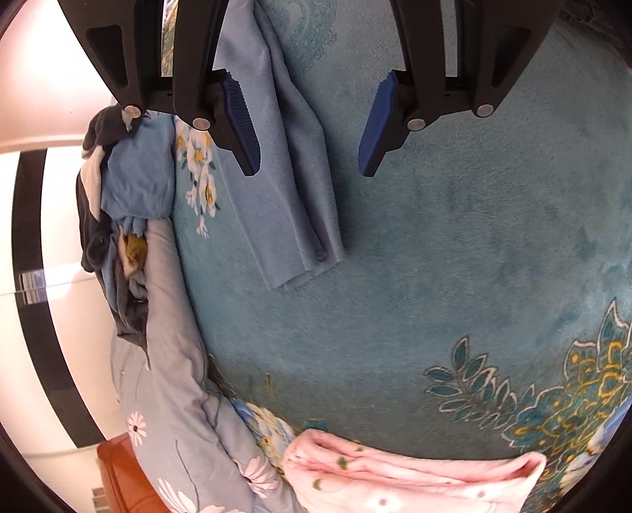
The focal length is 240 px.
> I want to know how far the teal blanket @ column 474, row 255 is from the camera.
I'd say 11.5 cm.
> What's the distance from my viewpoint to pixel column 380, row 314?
Pixel column 380, row 314 sits about 15.8 cm away.
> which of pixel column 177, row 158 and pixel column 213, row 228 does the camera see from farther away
Pixel column 177, row 158 is more distant.
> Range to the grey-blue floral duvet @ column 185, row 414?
Roughly 27.0 cm from the viewpoint.
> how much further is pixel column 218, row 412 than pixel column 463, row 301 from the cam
Depth difference is 18.5 cm.
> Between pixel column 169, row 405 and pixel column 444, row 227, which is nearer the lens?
Pixel column 444, row 227, I think.
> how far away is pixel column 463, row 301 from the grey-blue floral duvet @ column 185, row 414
40.5 cm or so.
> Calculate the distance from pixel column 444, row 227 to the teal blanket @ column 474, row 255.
About 2.5 cm apart.
